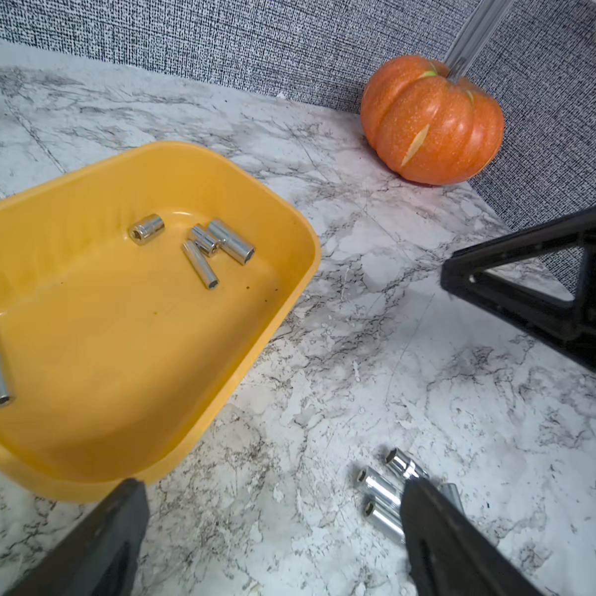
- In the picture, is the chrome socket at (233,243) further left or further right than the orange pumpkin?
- left
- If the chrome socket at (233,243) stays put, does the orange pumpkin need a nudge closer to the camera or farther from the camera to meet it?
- closer
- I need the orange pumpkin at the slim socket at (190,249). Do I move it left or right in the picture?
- left
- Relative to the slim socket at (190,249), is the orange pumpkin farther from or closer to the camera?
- farther
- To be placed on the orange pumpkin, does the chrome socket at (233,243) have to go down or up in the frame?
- up
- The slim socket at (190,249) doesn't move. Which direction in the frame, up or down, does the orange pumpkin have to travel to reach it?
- down
